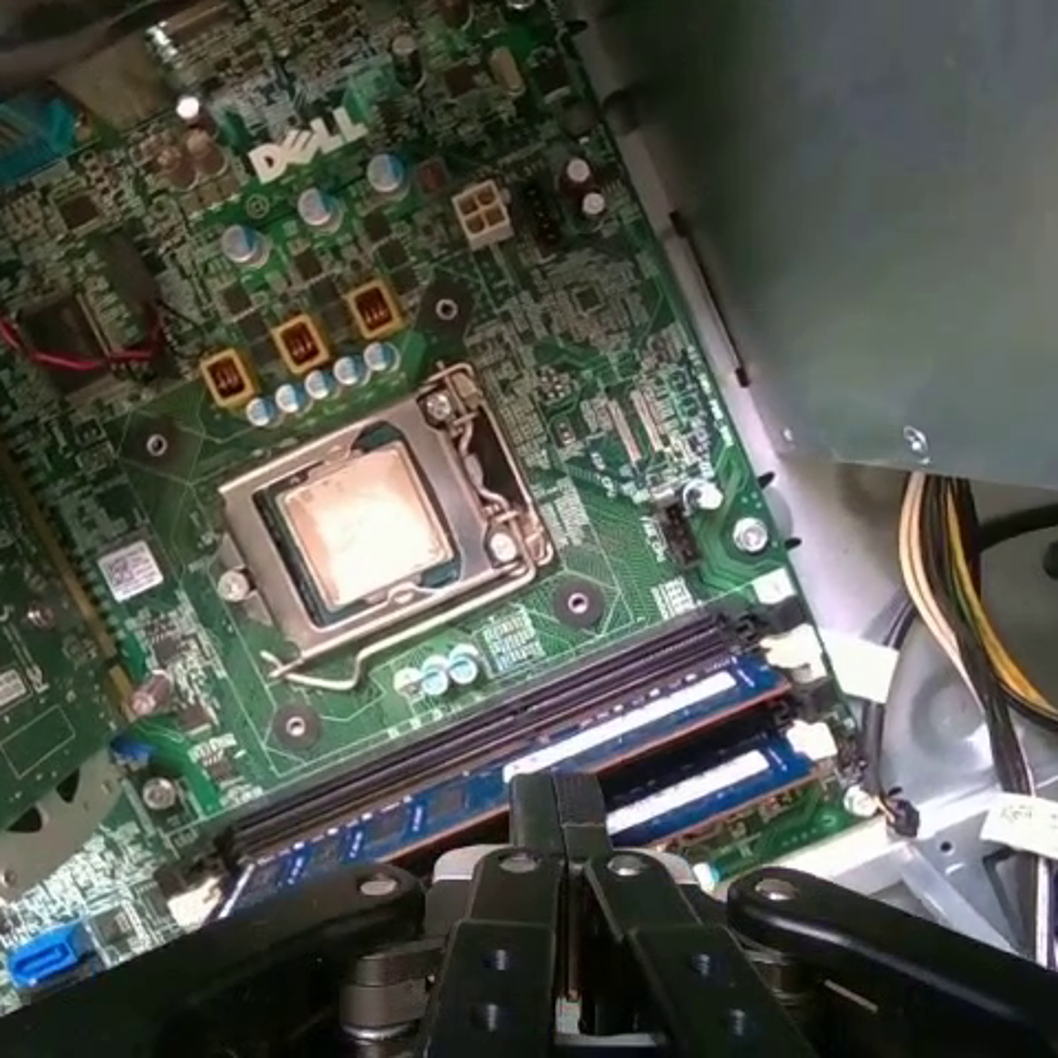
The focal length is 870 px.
Ignore everything else; how wide is the CPU socket?
(A) 0.536m
(B) 0.137m
(C) 0.271m
(D) 0.069m

(D) 0.069m

So how far away from us is the CPU socket in this picture?
(A) 0.099m
(B) 0.201m

(B) 0.201m

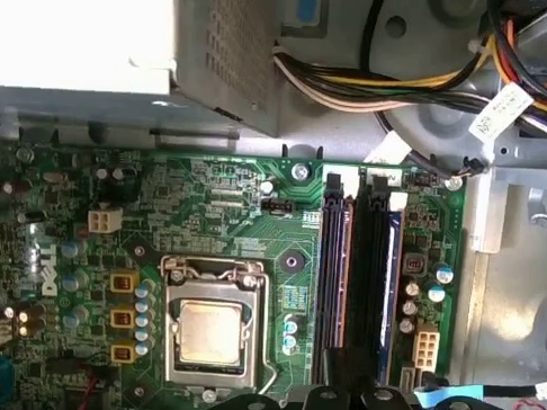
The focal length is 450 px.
So how far away from us is the CPU socket in this picture?
(A) 0.672m
(B) 0.121m
(C) 0.380m
(D) 0.215m

(D) 0.215m

